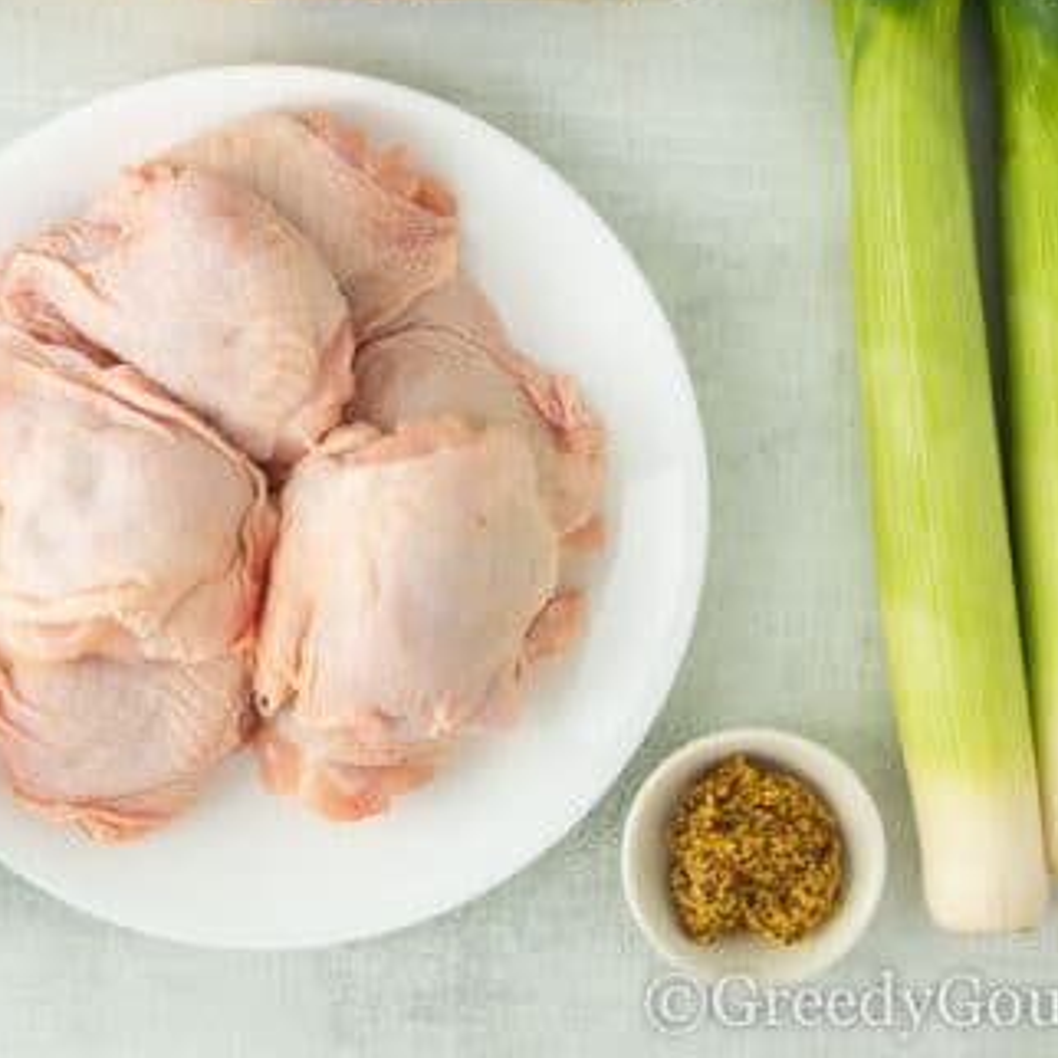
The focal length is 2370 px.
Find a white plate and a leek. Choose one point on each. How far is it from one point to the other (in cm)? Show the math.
White plate: at (238, 823), depth ~ 69.5 cm
Leek: at (924, 326), depth ~ 69.8 cm
Difference across the image ~ 25.0 cm
Depth difference = 69.8 - 69.5 = 0.3 cm
Total distance = sqrt(difference across the image**2 + depth difference**2) = sqrt(25.0**2 + 0.3**2) = 25.0 cm
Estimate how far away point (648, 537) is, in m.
0.697
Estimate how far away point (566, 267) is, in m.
0.696
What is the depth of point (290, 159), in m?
0.679
